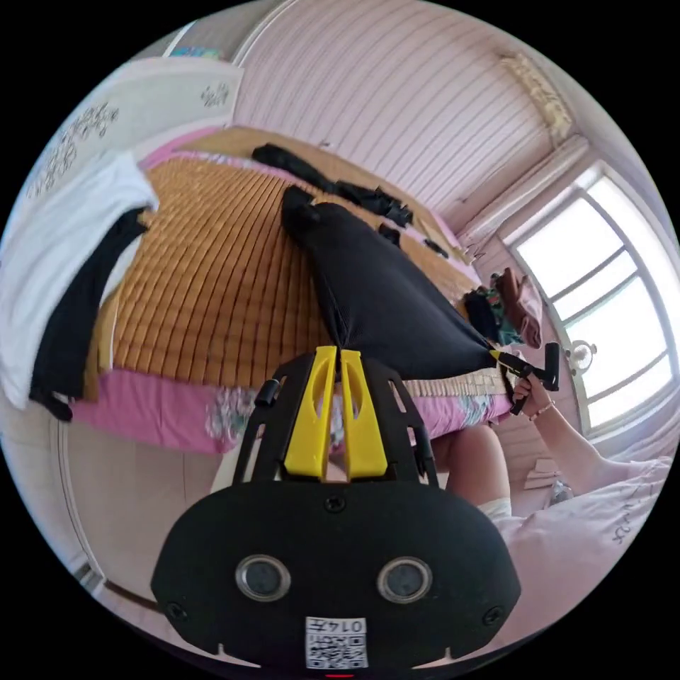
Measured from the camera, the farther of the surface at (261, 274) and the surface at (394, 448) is the surface at (261, 274).
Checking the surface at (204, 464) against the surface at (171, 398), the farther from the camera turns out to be the surface at (204, 464).
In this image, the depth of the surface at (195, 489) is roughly 0.567 m.
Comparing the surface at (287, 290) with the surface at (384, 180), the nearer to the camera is the surface at (287, 290).
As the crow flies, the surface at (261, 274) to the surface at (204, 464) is 0.794 m.
